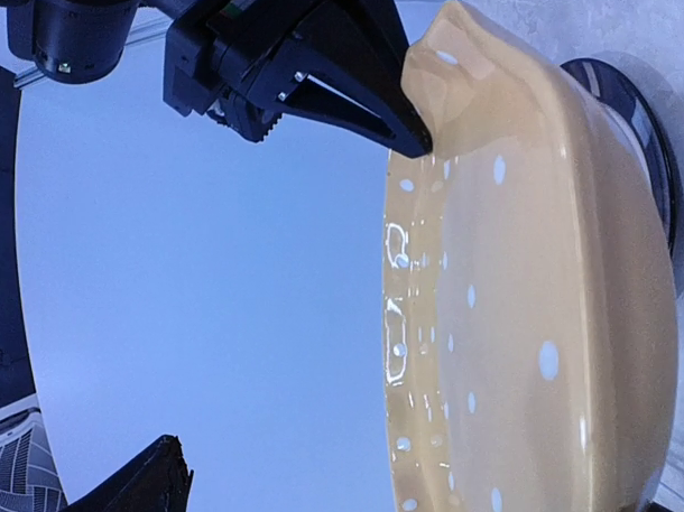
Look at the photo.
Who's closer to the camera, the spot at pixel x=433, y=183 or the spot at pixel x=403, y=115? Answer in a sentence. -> That would be the spot at pixel x=403, y=115.
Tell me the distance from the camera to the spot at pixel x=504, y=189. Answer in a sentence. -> It's roughly 8.7 centimeters from the lens.
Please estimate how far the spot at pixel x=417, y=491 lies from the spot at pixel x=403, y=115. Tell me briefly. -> Around 16.5 centimeters, point to point.
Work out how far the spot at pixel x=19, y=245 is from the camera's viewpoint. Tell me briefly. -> Estimated at 64.9 centimeters.
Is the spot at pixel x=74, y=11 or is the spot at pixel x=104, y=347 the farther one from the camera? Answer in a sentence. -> The spot at pixel x=104, y=347 sits farther back.
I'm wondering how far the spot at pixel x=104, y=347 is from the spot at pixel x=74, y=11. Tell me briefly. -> ~67.3 centimeters
